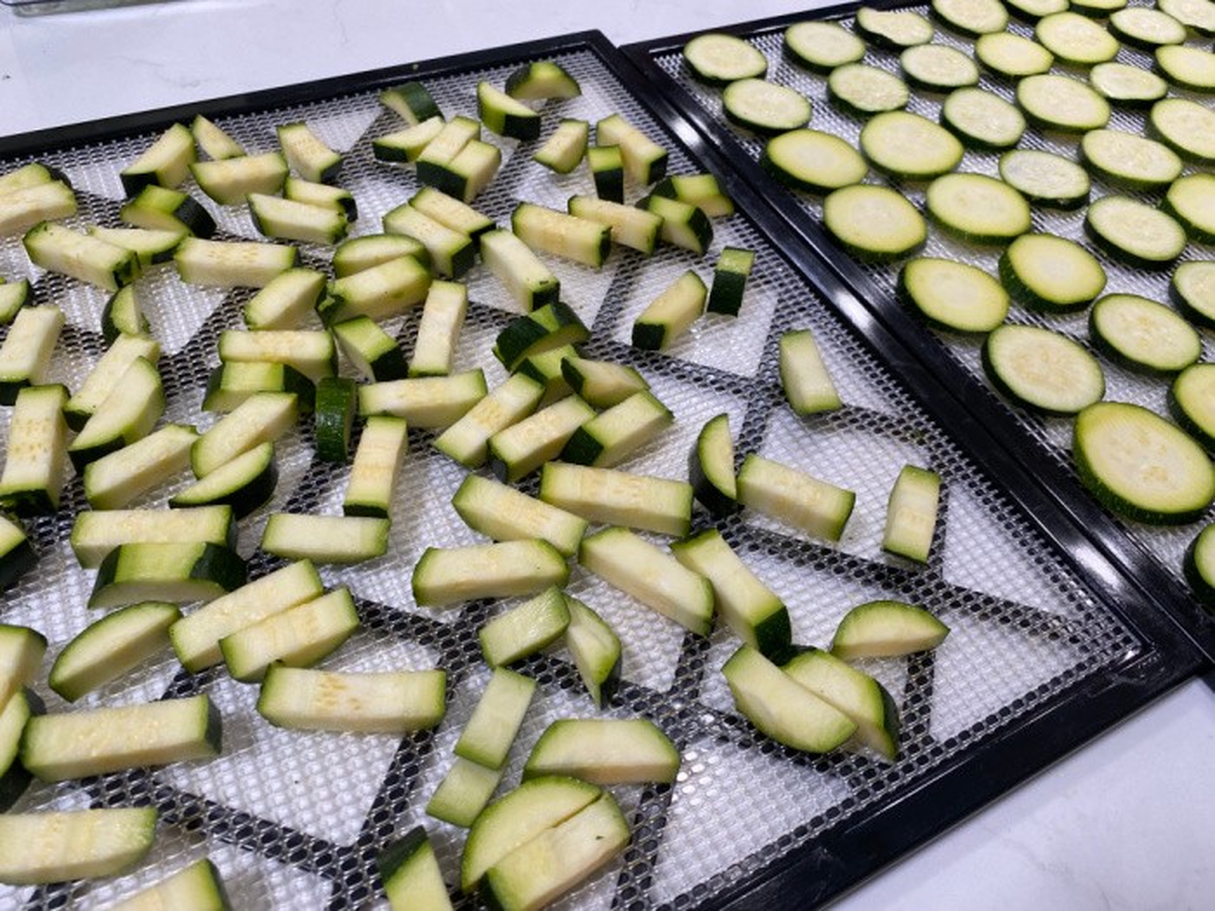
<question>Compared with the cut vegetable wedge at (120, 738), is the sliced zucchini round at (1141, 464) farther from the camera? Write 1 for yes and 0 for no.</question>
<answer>1</answer>
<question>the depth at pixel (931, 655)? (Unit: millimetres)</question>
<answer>433 millimetres or so.</answer>
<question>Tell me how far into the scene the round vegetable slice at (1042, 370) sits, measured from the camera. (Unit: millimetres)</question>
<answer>Somewhere near 500 millimetres.</answer>
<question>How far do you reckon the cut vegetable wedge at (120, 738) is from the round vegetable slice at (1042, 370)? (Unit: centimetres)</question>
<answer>The distance is about 32.8 centimetres.</answer>
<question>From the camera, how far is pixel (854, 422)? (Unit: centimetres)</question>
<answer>Pixel (854, 422) sits about 49.1 centimetres away.</answer>
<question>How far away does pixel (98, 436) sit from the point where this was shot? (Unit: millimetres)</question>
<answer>Its depth is about 456 millimetres.</answer>
